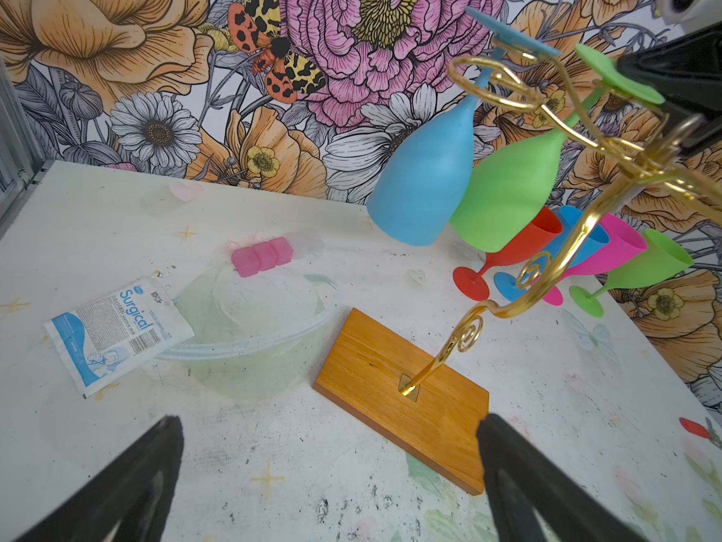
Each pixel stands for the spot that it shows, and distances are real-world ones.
How much is the distance from pixel (446, 388) to pixel (634, 217)? 72.9 cm
How far into the scene is pixel (44, 399), counting from the camera? 26.2 cm
What's the z-distance of pixel (446, 388) from the camera? 41.1 cm
Depth estimate for pixel (22, 46), please. 34.1 cm
How far is pixel (44, 399) to pixel (341, 521)? 30.2 cm
